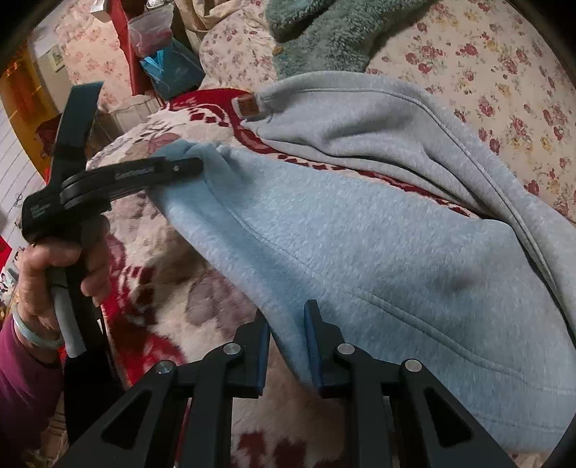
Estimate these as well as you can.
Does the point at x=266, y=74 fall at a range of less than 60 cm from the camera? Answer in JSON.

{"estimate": true}

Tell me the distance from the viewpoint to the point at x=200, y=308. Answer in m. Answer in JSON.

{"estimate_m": 0.178}

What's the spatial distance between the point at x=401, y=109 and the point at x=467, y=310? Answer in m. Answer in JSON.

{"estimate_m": 0.258}

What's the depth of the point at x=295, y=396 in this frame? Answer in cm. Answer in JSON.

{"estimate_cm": 11.8}

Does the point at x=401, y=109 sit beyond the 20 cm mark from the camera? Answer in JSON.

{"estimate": true}

